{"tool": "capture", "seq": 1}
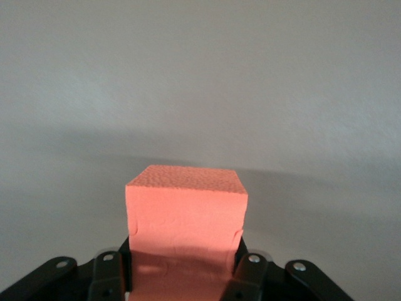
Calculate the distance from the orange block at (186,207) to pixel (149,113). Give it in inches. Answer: 7.1 inches
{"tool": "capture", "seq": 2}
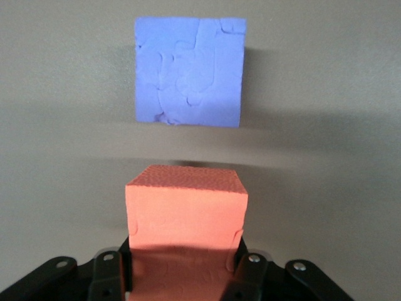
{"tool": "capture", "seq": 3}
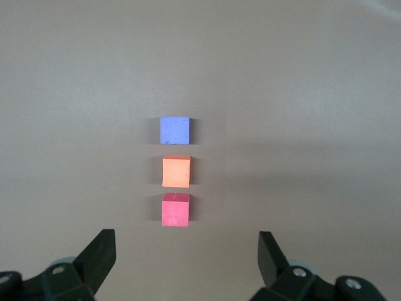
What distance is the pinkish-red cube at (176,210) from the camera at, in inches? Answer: 21.6 inches
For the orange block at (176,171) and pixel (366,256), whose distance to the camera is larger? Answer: pixel (366,256)
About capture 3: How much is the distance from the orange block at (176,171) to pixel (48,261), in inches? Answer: 16.5 inches
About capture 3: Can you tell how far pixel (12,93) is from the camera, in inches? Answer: 22.0 inches
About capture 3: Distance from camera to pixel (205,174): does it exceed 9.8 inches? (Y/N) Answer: Y
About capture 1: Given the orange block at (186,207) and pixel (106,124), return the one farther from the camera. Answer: pixel (106,124)
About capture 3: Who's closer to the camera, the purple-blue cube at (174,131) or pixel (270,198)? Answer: the purple-blue cube at (174,131)
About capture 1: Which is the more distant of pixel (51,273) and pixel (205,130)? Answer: pixel (205,130)
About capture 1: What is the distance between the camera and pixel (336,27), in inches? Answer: 9.4 inches
